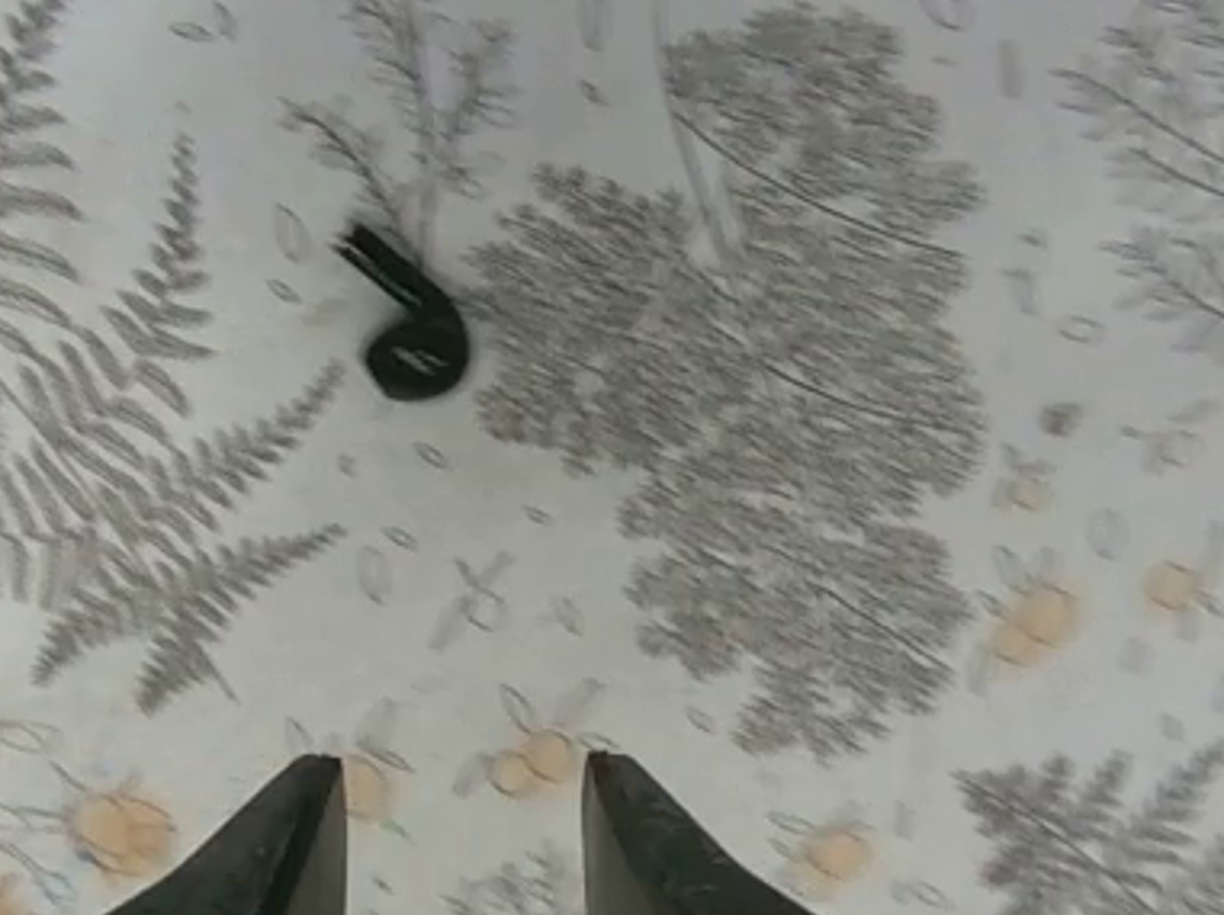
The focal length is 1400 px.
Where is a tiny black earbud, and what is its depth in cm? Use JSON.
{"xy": [422, 351], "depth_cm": 23.3}
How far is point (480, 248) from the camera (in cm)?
23.0
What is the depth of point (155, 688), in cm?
25.0
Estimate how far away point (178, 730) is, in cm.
25.3
